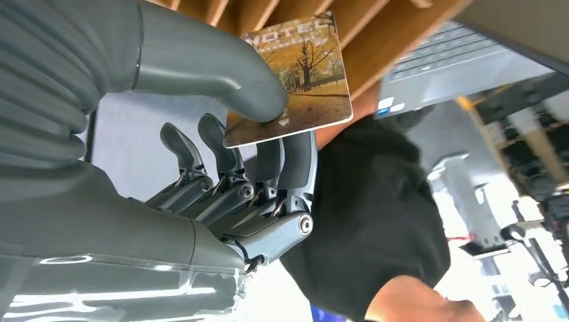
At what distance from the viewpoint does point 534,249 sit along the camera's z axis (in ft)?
4.394

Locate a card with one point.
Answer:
[298,76]

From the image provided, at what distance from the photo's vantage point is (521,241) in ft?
4.459

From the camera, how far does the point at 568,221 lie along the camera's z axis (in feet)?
4.090
